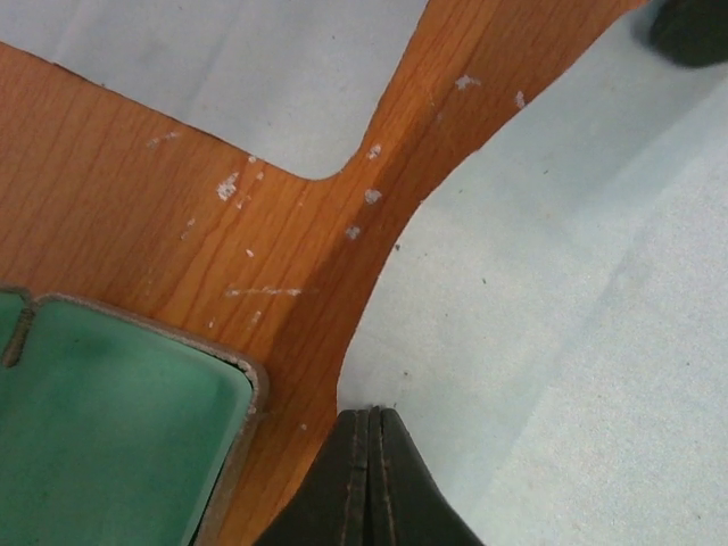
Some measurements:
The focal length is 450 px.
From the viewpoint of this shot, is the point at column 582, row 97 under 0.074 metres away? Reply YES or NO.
NO
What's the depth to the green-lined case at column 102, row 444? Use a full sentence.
The camera is separated from the green-lined case at column 102, row 444 by 0.126 metres.
